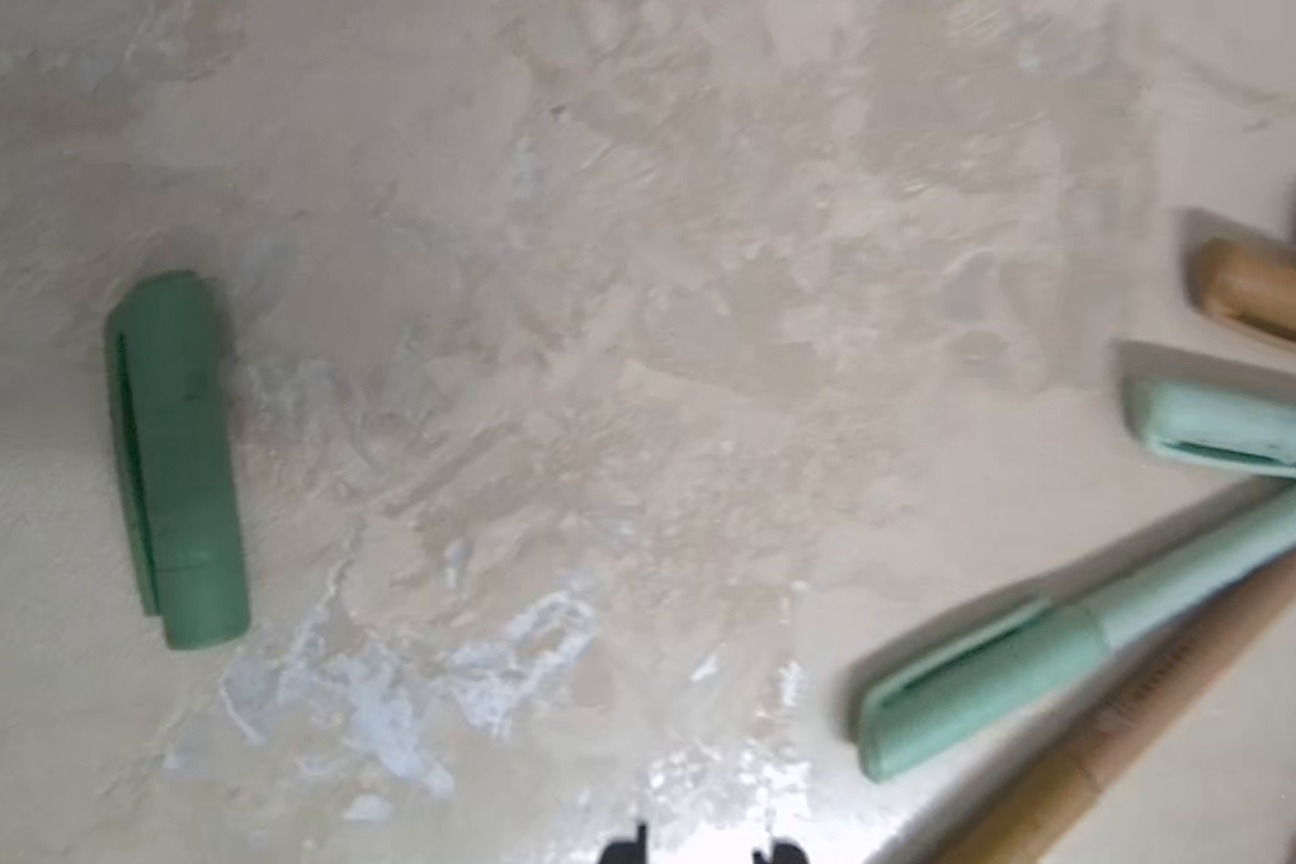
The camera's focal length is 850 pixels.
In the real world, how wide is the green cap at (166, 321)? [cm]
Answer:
1.9 cm
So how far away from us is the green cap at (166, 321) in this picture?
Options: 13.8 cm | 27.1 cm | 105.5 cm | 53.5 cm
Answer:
13.8 cm
